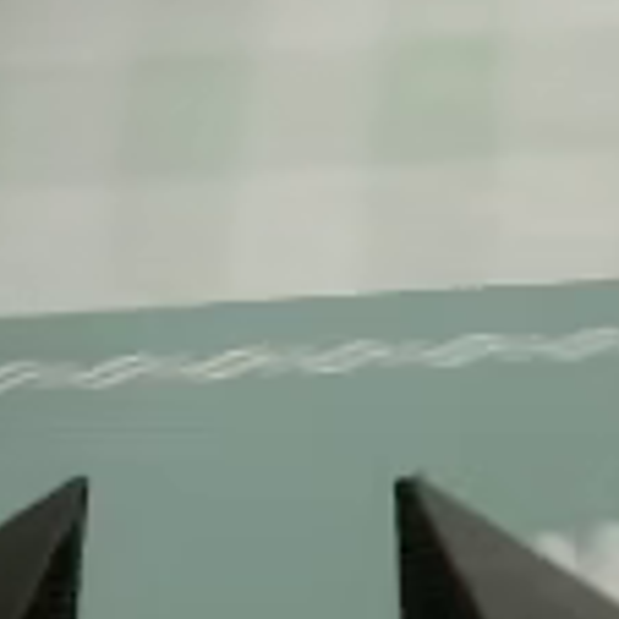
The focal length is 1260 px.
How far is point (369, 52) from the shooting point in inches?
15.62

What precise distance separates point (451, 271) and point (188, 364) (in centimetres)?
8.6

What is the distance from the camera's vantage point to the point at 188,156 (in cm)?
39.7

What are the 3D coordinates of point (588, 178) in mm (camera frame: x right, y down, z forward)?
(85, -40, 389)

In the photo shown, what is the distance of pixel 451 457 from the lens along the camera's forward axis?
0.38 meters

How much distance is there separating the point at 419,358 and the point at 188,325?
0.236ft

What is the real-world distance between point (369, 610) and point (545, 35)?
0.606 feet

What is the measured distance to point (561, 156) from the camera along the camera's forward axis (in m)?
0.39

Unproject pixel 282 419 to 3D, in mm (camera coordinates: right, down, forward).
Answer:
(-9, 34, 388)

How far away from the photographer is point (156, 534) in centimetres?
38.5

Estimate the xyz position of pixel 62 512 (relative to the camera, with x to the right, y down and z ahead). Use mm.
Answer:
(-35, 29, 177)

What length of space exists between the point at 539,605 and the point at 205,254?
25.8 centimetres

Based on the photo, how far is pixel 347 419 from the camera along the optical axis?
1.268ft

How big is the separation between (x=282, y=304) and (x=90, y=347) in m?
0.06

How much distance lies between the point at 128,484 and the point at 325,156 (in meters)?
0.12

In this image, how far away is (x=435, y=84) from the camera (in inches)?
15.54

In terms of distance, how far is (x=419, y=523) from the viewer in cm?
18.1

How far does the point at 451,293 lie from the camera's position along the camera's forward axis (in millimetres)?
388
